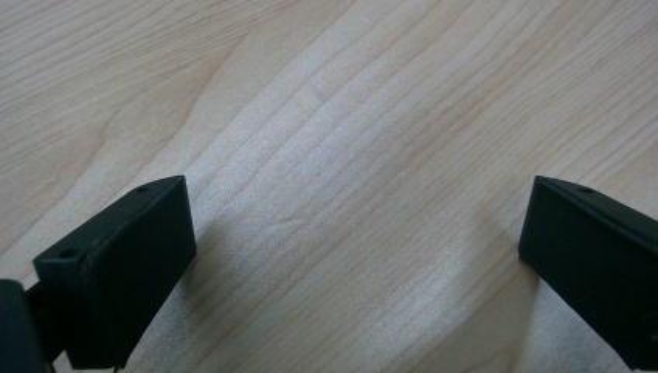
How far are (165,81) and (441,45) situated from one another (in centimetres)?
10.3

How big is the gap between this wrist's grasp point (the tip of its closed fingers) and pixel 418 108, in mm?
35

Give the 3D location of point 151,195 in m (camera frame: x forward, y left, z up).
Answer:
(0.073, 0.038, -0.002)

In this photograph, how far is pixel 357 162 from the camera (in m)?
0.107

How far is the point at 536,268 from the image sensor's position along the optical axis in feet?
0.286

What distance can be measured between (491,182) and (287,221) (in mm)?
64

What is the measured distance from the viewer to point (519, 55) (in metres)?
0.126

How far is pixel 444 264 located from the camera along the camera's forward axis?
9.4 centimetres

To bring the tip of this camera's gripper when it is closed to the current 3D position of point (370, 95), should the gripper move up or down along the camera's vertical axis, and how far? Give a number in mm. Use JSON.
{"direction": "up", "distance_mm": 27}

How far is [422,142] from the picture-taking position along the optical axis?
4.34 inches

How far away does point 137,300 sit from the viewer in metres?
0.064

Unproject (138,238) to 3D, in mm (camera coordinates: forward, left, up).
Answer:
(64, 36, -10)

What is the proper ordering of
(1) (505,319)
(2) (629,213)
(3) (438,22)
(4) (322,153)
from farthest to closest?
(3) (438,22) > (4) (322,153) > (1) (505,319) > (2) (629,213)

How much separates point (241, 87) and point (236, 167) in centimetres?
3.2

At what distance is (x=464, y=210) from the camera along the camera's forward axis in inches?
3.96

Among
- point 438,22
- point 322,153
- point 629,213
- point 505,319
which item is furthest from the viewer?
point 438,22

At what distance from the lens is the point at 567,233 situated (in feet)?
0.235

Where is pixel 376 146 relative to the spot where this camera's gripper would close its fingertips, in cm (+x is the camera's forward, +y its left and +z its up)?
(0.2, -1.1, 0.8)

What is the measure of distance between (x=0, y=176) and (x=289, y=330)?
0.103 meters

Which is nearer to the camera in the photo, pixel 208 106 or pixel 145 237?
pixel 145 237

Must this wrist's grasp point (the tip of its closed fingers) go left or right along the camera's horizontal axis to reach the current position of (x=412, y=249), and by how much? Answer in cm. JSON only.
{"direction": "right", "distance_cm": 1.9}

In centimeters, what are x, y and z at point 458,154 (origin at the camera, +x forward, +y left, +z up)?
(10.8, -4.2, 1.0)

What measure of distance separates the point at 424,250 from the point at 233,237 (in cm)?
5.5

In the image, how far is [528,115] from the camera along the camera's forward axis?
11.5 centimetres

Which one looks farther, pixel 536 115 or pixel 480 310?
pixel 536 115

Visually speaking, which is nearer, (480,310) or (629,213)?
(629,213)
